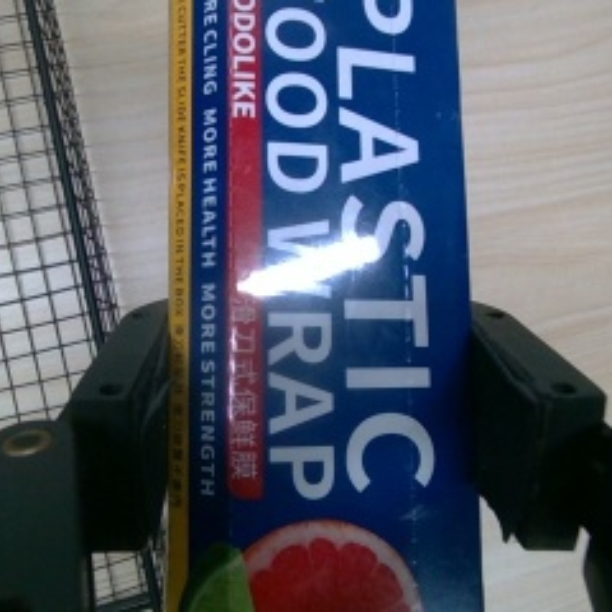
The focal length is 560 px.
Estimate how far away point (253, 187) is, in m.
0.09
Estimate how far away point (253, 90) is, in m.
0.09
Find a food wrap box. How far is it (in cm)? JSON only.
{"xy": [325, 498], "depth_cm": 7.9}
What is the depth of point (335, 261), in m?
0.09
